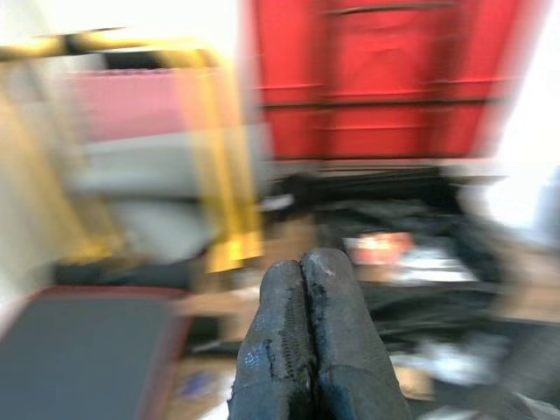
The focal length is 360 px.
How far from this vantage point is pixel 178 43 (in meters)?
0.849

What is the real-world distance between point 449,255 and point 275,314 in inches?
40.66

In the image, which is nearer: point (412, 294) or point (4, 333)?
point (4, 333)

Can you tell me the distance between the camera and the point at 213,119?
0.964m

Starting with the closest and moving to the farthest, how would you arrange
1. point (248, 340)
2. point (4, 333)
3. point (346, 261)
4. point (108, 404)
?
point (248, 340), point (346, 261), point (108, 404), point (4, 333)

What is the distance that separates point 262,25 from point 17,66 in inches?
25.24

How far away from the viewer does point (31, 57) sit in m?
0.808

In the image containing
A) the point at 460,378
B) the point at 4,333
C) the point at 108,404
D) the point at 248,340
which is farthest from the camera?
the point at 460,378

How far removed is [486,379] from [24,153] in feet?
4.381

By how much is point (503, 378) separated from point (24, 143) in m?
1.388

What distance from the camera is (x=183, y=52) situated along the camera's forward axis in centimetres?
85.0

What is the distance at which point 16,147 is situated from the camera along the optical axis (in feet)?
3.086

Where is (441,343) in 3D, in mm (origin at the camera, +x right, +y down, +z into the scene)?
(386, 329, 870)

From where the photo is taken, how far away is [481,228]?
0.929 m

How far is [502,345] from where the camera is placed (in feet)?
2.983

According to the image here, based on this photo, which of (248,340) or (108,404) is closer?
(248,340)

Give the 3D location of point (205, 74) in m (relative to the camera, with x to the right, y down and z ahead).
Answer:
(-0.201, -0.343, 0.900)

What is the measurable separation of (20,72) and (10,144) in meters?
0.192

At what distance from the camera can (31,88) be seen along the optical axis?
0.947 meters

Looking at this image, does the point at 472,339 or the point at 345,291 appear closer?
the point at 345,291

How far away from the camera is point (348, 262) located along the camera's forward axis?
0.300 ft

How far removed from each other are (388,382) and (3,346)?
696 mm

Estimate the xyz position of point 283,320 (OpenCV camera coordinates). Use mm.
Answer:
(0, 22, 70)
